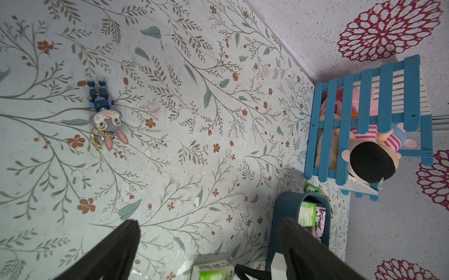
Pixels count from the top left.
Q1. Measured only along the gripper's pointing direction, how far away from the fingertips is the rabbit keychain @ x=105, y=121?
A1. 11.4 centimeters.

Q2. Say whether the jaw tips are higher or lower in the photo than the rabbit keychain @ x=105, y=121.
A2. Lower.

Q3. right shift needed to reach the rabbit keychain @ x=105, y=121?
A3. No.

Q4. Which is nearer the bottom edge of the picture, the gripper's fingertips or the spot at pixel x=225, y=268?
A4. The spot at pixel x=225, y=268.

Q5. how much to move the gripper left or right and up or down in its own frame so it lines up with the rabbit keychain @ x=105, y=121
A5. 12.9 centimeters left, 2.0 centimeters up.

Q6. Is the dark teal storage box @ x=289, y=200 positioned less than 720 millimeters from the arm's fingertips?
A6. Yes.

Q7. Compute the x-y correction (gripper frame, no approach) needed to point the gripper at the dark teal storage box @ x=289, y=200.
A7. 17.7 centimeters right, 19.8 centimeters down.

